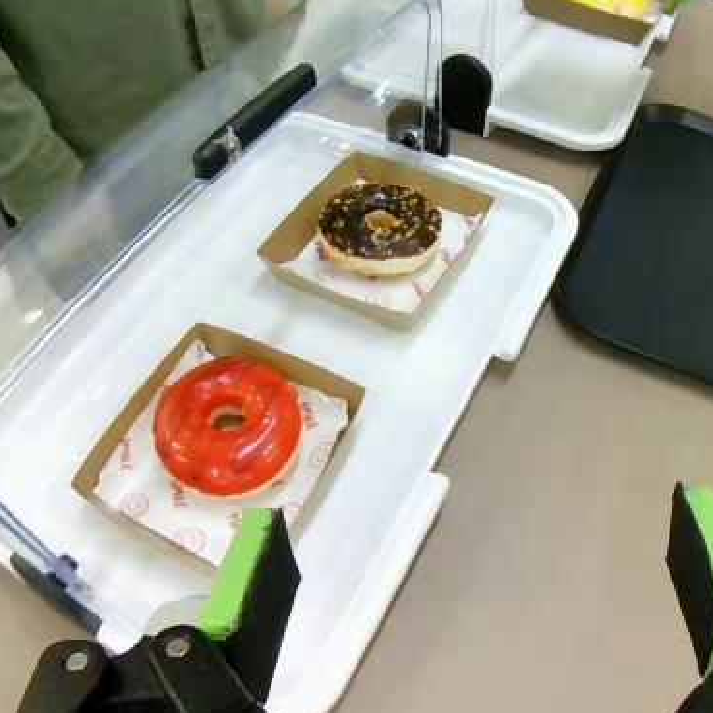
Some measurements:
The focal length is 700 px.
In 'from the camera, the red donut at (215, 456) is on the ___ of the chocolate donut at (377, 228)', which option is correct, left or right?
left
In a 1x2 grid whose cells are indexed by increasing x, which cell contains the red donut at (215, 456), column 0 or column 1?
column 0
